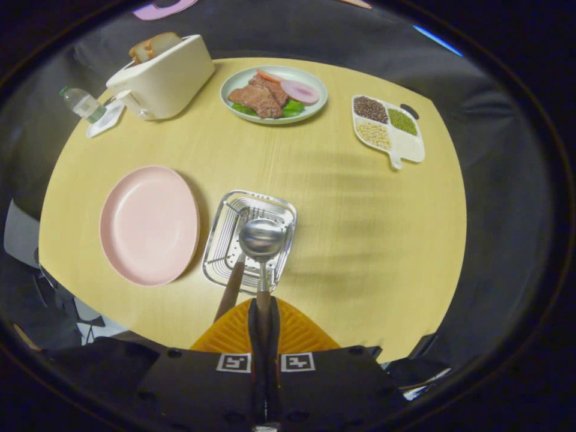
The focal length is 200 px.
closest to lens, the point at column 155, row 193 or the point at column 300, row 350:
point at column 300, row 350
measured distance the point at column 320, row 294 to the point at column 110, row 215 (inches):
15.4
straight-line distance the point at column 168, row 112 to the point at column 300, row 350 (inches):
16.7
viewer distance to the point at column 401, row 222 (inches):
11.6
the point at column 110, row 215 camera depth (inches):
9.6
